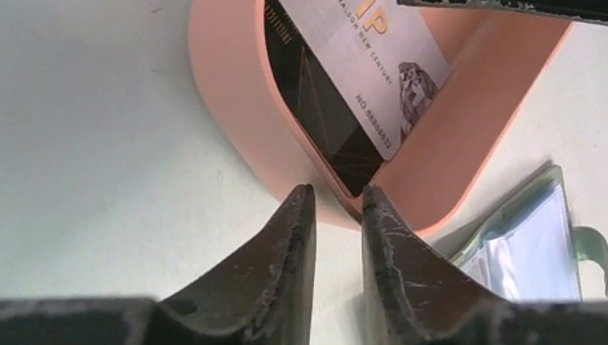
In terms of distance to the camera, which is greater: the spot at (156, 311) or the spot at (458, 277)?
The spot at (458, 277).

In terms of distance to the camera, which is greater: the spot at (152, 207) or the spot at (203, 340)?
The spot at (152, 207).

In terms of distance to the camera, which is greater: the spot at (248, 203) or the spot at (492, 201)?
The spot at (492, 201).

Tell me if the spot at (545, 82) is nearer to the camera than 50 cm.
Yes.

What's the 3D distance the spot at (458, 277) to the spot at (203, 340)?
5.3 cm.

